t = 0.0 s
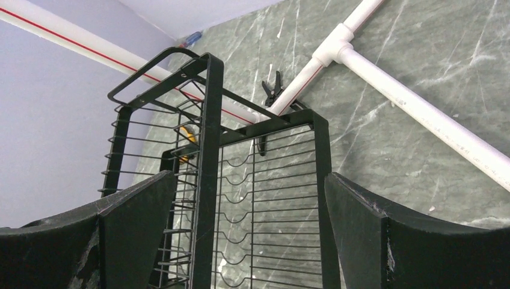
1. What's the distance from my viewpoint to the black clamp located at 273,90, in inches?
approx. 20.8 inches
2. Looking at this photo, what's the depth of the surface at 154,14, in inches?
approx. 32.5 inches
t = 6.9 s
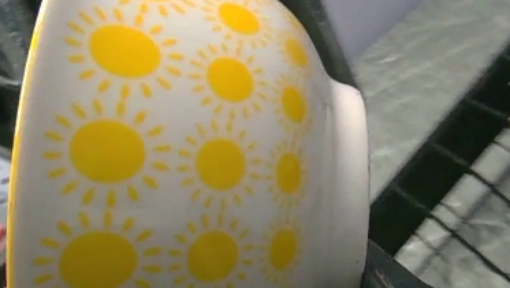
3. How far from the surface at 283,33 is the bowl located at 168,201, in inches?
approx. 1.6 inches
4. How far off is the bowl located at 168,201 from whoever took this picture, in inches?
approx. 3.4 inches
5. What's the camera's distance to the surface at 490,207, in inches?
approx. 20.4 inches
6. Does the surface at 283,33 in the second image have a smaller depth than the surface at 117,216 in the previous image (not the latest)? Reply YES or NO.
NO
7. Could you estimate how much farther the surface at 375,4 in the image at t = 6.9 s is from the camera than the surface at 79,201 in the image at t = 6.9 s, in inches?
approx. 27.7 inches
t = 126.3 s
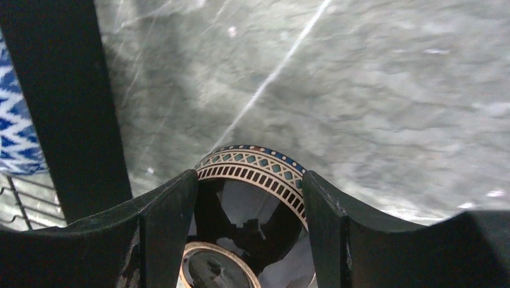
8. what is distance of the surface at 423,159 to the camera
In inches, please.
approx. 5.5 inches
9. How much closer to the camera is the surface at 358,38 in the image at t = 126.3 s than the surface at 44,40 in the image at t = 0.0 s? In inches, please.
22.1 inches
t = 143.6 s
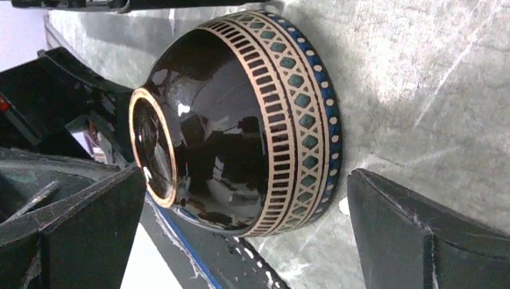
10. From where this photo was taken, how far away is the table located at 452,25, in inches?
approx. 4.3 inches
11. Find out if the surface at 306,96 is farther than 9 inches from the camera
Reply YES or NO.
NO
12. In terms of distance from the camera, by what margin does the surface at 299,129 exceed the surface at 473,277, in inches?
approx. 3.2 inches
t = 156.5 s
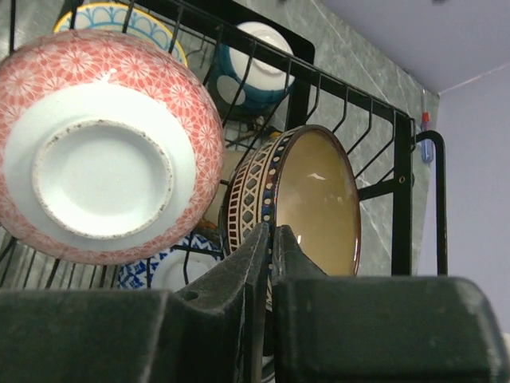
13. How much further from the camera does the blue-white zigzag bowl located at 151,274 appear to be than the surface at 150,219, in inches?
approx. 7.4 inches
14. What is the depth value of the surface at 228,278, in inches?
approx. 3.5 inches
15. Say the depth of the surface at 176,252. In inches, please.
approx. 13.6 inches
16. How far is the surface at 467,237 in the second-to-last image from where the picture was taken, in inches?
approx. 3.1 inches
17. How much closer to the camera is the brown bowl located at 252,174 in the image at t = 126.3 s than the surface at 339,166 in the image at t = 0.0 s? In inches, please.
10.3 inches
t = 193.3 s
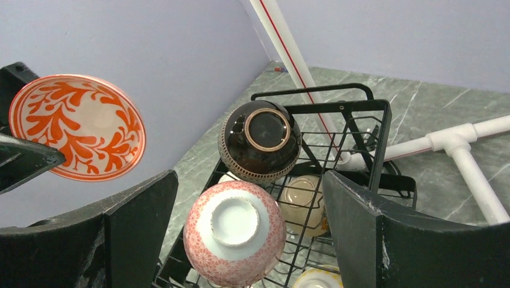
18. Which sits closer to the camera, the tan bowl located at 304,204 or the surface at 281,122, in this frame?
the surface at 281,122
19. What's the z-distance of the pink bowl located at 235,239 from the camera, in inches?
approx. 9.6 inches
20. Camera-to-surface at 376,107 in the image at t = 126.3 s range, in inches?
approx. 5.4 inches
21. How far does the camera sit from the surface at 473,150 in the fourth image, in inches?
approx. 4.4 inches
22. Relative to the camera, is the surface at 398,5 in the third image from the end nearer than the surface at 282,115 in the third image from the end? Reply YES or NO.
YES
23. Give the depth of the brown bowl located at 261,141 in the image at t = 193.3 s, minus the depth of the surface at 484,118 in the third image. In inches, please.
6.9 inches
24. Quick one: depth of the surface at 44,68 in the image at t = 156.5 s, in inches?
approx. 5.3 inches
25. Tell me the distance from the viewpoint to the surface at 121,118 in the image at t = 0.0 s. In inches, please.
approx. 14.6 inches
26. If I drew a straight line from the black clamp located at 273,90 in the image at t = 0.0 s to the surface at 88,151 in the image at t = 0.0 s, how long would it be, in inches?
approx. 24.2 inches
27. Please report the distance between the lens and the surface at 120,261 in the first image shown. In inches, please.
approx. 3.6 inches
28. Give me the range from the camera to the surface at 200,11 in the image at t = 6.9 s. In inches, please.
approx. 4.0 inches
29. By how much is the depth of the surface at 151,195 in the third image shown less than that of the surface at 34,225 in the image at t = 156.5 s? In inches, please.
1.7 inches
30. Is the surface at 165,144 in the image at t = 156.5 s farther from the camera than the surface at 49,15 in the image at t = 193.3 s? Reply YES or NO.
NO
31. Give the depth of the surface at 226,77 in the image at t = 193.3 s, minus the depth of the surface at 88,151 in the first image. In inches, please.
5.4 inches
